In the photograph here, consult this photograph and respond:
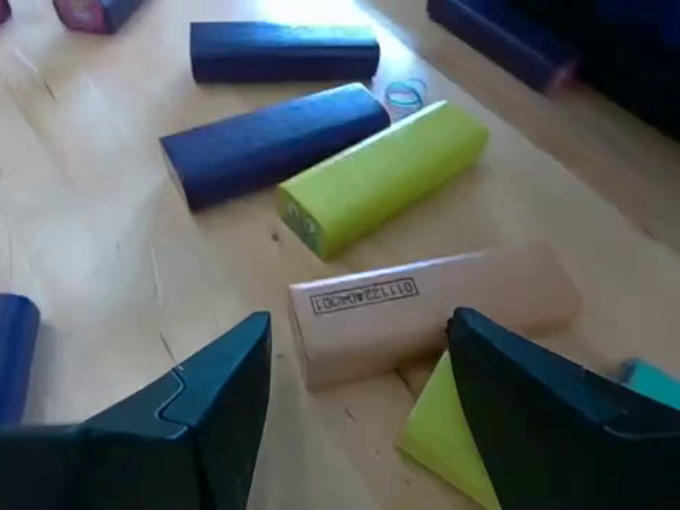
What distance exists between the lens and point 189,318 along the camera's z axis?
0.394 feet

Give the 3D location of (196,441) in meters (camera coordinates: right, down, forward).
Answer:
(-0.018, 0.023, 0.057)

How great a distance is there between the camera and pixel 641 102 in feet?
0.641

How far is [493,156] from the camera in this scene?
0.172 meters

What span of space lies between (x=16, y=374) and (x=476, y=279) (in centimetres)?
11.4

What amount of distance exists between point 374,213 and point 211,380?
0.082 m

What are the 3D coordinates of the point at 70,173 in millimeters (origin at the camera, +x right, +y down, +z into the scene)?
(-88, -27, 145)

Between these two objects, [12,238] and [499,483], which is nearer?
[499,483]

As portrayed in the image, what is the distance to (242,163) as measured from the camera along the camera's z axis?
14.1 cm

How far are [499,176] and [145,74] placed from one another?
143 millimetres

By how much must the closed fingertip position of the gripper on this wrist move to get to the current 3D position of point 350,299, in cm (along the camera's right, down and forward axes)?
(-0.4, -0.8, 0.7)

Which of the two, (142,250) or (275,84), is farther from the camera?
(275,84)

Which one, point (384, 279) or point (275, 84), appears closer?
point (384, 279)

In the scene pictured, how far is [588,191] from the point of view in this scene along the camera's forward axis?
6.52 inches

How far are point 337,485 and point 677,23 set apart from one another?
0.710 feet

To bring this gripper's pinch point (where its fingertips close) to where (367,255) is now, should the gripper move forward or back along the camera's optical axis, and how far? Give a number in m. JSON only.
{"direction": "forward", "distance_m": 0.029}

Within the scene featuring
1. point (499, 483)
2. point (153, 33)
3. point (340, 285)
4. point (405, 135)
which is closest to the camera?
point (499, 483)

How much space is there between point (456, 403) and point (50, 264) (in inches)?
4.49

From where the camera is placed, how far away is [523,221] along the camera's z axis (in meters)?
0.154

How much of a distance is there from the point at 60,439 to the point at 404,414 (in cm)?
9.0

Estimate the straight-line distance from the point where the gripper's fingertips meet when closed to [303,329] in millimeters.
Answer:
15

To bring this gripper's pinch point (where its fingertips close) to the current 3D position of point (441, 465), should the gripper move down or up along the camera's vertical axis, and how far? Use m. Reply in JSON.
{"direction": "down", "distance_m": 0.026}

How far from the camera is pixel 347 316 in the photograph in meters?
0.114

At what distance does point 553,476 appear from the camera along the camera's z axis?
68 millimetres

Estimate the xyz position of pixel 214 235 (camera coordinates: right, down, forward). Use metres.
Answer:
(-0.038, -0.006, 0.137)

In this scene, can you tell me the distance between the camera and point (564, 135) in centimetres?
18.4

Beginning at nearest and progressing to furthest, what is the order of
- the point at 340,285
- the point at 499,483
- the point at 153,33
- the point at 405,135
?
the point at 499,483 < the point at 340,285 < the point at 405,135 < the point at 153,33
